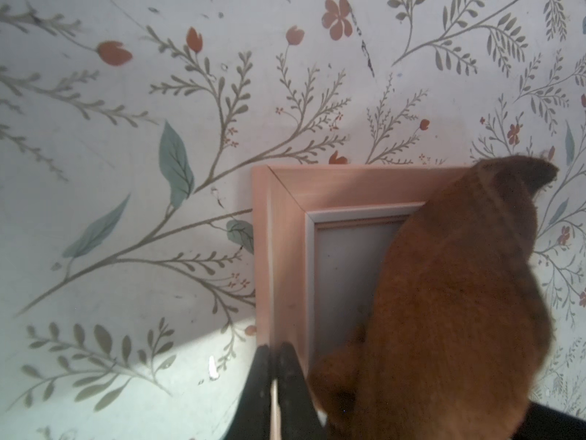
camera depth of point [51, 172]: 7.3cm
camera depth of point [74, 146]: 7.5cm
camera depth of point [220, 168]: 9.2cm
